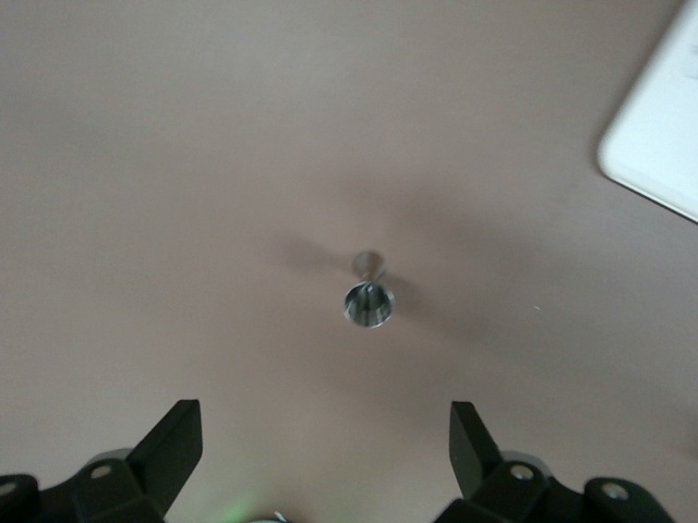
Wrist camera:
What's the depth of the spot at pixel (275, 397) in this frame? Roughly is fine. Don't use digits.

Fifty-eight centimetres

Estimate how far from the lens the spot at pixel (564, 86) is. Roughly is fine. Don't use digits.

Forty-four centimetres

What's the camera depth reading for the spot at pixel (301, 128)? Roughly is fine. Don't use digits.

Forty-seven centimetres

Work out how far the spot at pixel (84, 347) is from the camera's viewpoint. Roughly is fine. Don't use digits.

Fifty-six centimetres

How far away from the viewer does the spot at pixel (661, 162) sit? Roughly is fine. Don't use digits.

Forty-six centimetres

